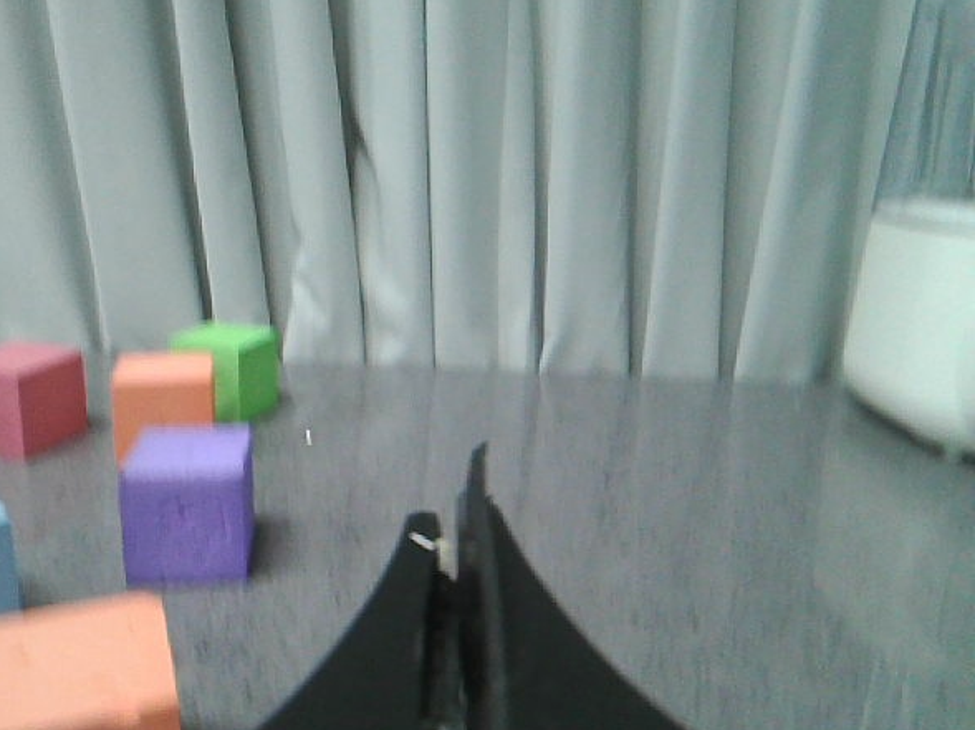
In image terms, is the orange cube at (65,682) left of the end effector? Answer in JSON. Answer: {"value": true}
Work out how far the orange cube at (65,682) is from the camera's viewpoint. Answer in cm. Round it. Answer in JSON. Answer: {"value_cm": 25}
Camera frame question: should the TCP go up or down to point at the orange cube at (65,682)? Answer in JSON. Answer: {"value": "down"}
